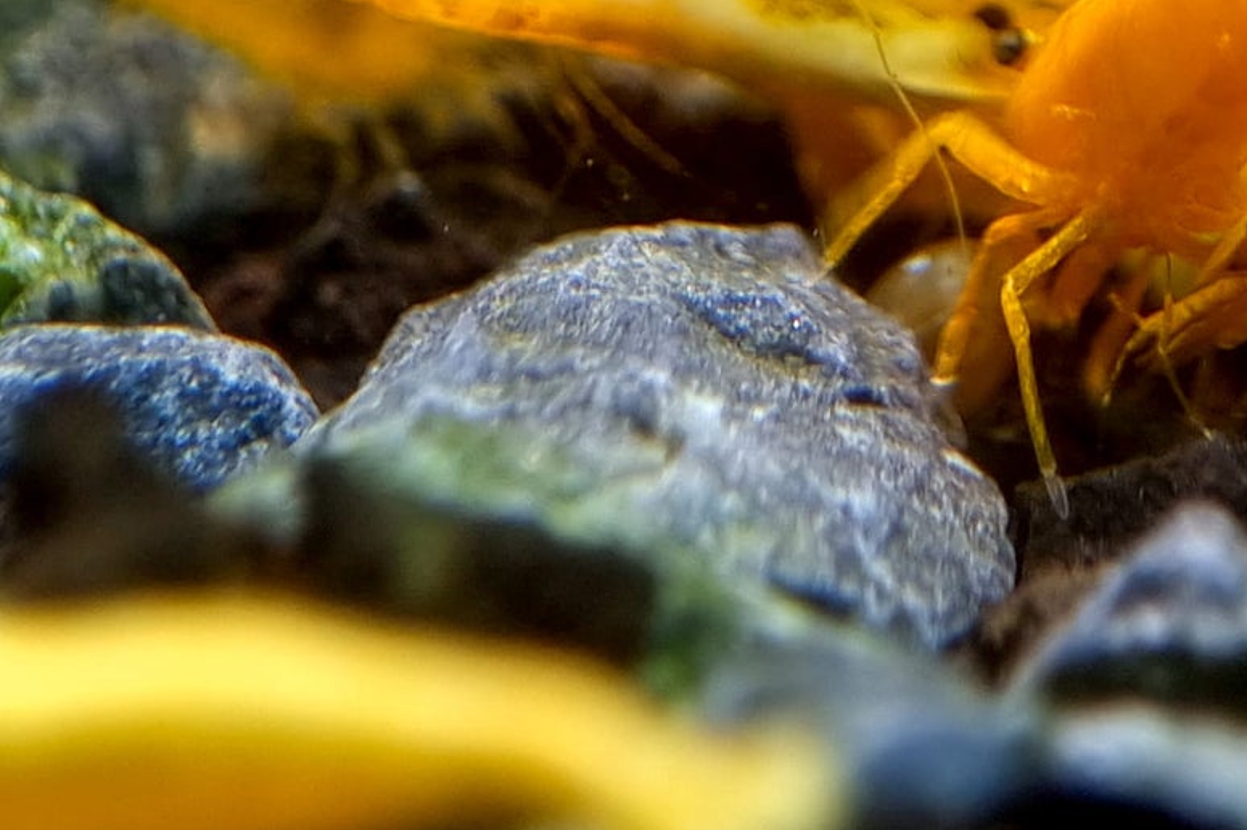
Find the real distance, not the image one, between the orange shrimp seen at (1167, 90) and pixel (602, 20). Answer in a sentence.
A straight line from the orange shrimp seen at (1167, 90) to pixel (602, 20) would be 1 cm long.
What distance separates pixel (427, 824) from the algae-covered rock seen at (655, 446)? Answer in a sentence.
The 3D distance between pixel (427, 824) and the algae-covered rock seen at (655, 446) comes to 1 cm.
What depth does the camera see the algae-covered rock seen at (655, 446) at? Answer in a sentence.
Relative to the camera, the algae-covered rock seen at (655, 446) sits at a depth of 4 cm.
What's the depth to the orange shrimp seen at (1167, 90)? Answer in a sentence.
The estimated depth of the orange shrimp seen at (1167, 90) from the camera is 5 cm.
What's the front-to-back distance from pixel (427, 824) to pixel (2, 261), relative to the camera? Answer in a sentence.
With pixel (427, 824) set to zero depth, pixel (2, 261) sits at 2 cm.
